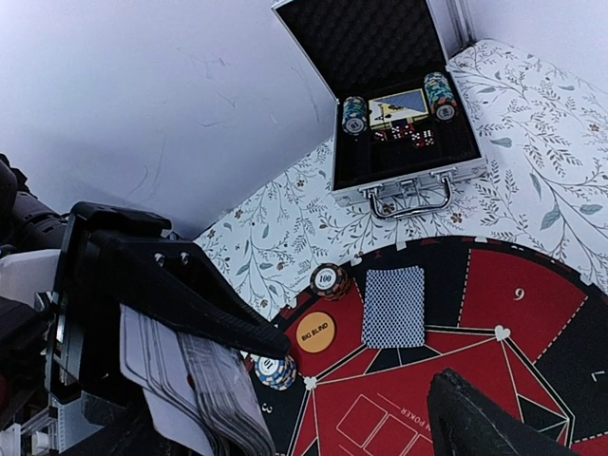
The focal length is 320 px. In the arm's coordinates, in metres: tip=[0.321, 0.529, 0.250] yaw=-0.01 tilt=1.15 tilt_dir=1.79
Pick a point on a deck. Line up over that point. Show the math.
Deck: at (195, 385)
Where the gripper would land: (423, 412)
Error right in the picture: about -0.022 m
Error up in the picture: about -0.002 m
Picture right, in the arm's axes = (cos(yaw), sin(yaw)) = (cos(-0.01), sin(-0.01)) = (1.000, -0.010)
Picture up, in the arm's axes = (-sin(yaw), cos(yaw)) = (0.010, 1.000)
Move = error right * picture right + error up * picture up = -0.022 * (1.000, -0.010) + (-0.002) * (0.010, 1.000) = (-0.022, -0.002) m
New position = tip + move = (0.321, 0.529) + (-0.022, -0.002) = (0.299, 0.527) m
Distance to move = sqrt((-0.022)^2 + (-0.002)^2) = 0.022 m
Lined up before the move (within 0.02 m)? 0.022 >= 0.02, so no
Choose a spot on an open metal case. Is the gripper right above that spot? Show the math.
Open metal case: at (404, 114)
Where the gripper would land: (423, 412)
Error right in the picture: about 0.064 m (as if seen from straight overhead; perspective puts the point's pixel left of the landing spot)
Error up in the picture: about 0.385 m
Picture right, in the arm's axes = (cos(yaw), sin(yaw)) = (cos(-0.01), sin(-0.01)) = (1.000, -0.010)
Picture up, in the arm's axes = (-sin(yaw), cos(yaw)) = (0.010, 1.000)
Move = error right * picture right + error up * picture up = 0.064 * (1.000, -0.010) + 0.385 * (0.010, 1.000) = (0.068, 0.384) m
New position = tip + move = (0.321, 0.529) + (0.068, 0.384) = (0.389, 0.913) m
Distance to move = sqrt(0.068^2 + 0.384^2) = 0.390 m
Lined up (within 0.02 m)? 0.390 >= 0.02, so no
